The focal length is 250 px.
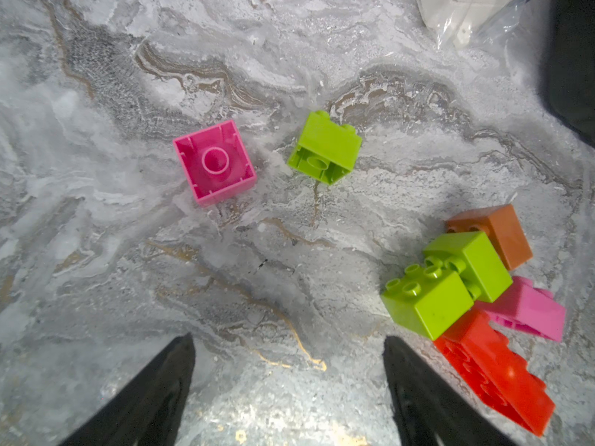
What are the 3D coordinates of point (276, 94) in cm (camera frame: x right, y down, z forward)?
(-1.4, -7.8, 15.8)

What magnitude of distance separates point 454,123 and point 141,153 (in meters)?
0.215

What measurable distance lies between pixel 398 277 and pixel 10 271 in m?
0.209

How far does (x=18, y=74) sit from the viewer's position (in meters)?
0.124

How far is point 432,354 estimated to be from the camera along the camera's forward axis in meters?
0.164

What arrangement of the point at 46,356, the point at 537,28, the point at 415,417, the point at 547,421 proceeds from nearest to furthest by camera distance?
the point at 415,417, the point at 46,356, the point at 547,421, the point at 537,28

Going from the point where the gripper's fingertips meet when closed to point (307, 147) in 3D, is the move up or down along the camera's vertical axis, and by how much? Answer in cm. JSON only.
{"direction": "up", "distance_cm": 8.2}

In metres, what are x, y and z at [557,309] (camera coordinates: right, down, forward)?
(0.149, 0.046, 0.151)

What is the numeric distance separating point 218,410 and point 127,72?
18.2 centimetres

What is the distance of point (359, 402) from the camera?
0.150m

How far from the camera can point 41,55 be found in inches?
5.01

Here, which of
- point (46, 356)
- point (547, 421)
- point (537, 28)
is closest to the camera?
point (46, 356)

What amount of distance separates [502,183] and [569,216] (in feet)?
0.215

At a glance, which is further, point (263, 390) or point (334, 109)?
point (334, 109)

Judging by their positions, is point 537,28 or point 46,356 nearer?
point 46,356

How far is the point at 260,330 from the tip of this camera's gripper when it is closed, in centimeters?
4.8

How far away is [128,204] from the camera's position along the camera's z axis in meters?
0.131

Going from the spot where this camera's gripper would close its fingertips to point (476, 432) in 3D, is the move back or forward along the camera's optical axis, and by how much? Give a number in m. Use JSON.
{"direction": "back", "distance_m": 0.038}

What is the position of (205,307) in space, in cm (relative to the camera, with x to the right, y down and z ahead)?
(-5.0, 4.3, 13.5)

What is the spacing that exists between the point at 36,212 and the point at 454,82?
0.281 m

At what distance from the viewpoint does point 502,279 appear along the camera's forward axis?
144 millimetres

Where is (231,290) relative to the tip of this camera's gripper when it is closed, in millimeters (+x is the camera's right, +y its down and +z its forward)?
(-34, -11, 42)

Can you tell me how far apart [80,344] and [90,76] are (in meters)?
0.134

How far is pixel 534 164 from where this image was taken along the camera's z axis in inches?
8.00

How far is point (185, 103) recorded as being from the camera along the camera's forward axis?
14.3cm

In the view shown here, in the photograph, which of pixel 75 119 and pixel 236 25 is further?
pixel 236 25

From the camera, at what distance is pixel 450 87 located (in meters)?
0.192
